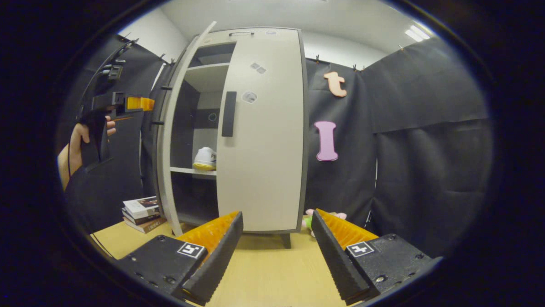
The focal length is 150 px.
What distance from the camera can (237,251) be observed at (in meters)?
0.388

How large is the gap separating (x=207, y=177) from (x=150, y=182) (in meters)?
0.400

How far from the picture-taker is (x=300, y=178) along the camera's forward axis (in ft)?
1.371

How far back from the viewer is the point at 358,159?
3.150 feet

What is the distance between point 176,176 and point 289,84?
57.5cm

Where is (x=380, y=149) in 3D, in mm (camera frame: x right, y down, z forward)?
(837, -43, 909)

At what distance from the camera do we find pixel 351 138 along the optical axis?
3.179ft

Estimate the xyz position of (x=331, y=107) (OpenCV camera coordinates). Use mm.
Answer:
(437, -392, 983)

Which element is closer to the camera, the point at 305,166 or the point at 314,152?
the point at 305,166

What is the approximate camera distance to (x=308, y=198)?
94.6 centimetres

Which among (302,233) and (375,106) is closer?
(302,233)

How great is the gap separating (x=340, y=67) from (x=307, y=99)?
106.7 cm

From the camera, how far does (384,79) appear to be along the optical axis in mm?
764

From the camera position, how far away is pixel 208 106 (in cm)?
70.5

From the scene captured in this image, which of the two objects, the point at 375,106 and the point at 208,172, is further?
the point at 375,106

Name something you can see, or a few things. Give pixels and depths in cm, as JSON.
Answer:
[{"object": "yellow sole", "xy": [204, 167], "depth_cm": 42.4}, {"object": "pale shoe cabinet", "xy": [263, 138], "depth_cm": 40.5}]

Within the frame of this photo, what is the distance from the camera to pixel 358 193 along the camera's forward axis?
0.954 m

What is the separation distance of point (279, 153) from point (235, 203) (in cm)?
21.0
